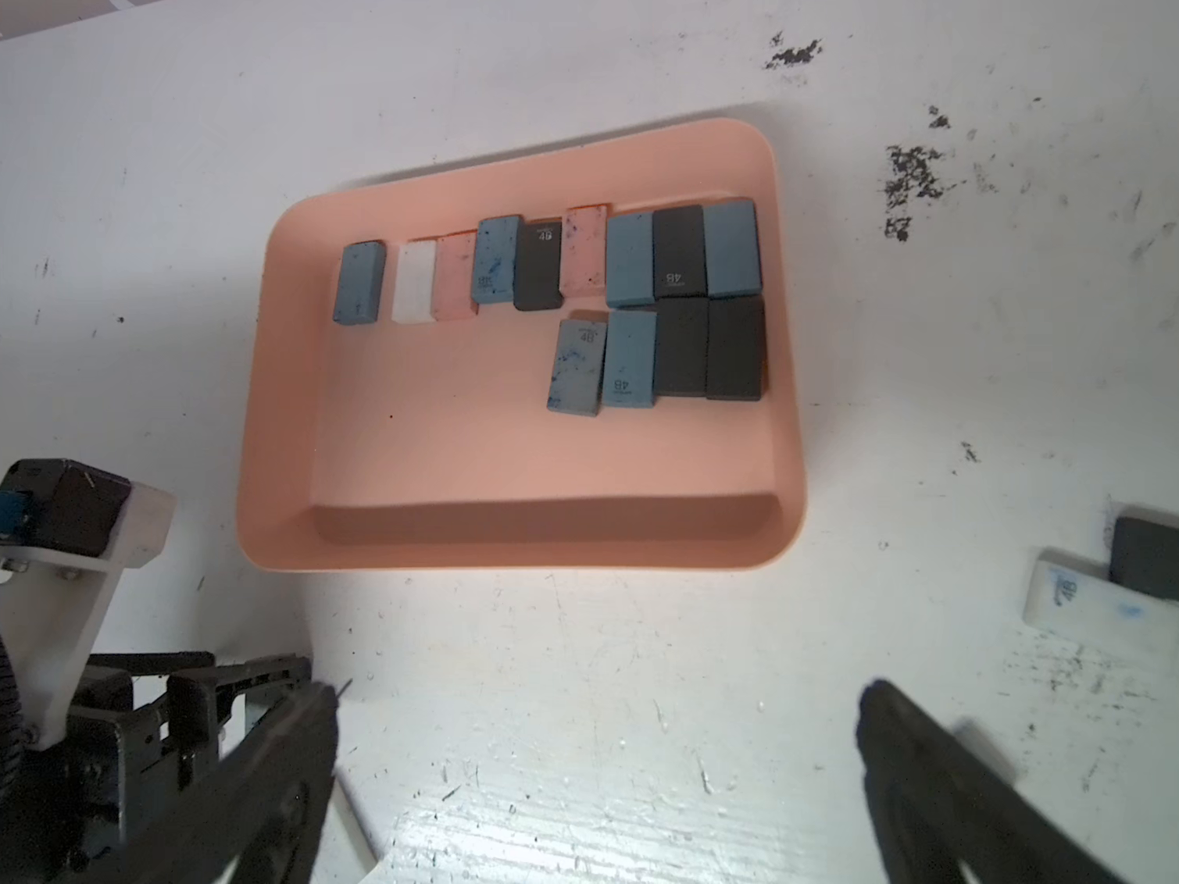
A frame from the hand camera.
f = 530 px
Can you measure the white eraser at 1084,608 to the salmon-pink storage box at 412,462? Answer in centimetres. Roughly is fine. Return JSON.
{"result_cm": 30}
Is the white eraser at 1084,608 more than 1 centimetre in width? Return JSON.
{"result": true}
The white eraser at 1084,608 or the salmon-pink storage box, which one's closer? Return JSON.
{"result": "white eraser"}
